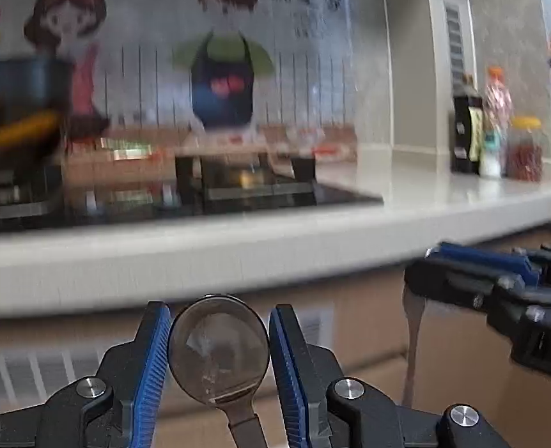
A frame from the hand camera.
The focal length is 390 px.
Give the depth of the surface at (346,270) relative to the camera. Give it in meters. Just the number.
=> 0.469
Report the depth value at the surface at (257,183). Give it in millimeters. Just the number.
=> 663
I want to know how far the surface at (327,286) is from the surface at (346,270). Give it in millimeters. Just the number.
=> 31
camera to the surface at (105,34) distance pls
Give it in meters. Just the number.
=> 0.765
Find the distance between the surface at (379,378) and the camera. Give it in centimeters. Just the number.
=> 54.3
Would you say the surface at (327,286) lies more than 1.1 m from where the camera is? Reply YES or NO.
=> NO.
